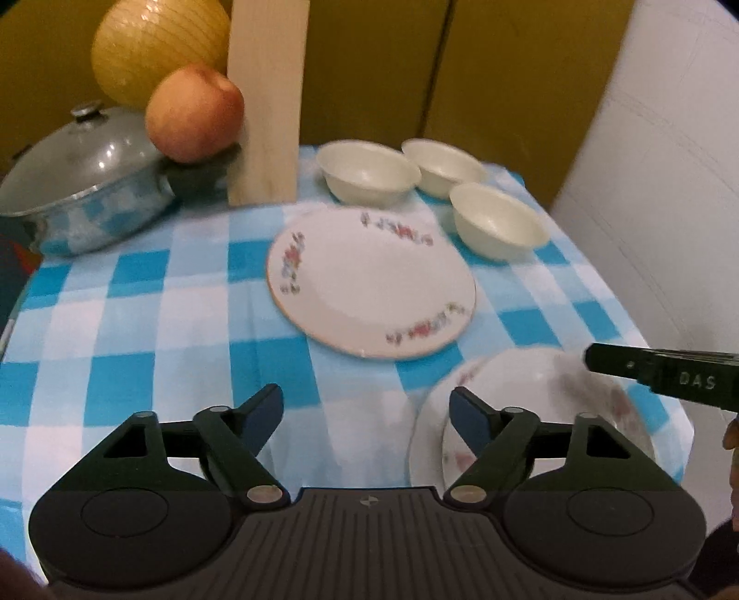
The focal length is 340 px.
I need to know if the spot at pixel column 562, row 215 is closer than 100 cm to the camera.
Yep

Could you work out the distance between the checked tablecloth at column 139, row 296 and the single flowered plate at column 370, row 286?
18.9 cm

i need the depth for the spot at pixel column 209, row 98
19.3 cm

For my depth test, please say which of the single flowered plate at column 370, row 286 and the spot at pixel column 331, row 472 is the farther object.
The single flowered plate at column 370, row 286

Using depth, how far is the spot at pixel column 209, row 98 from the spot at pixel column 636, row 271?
68.4 cm

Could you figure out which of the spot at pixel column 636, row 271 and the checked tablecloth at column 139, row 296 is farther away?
The spot at pixel column 636, row 271

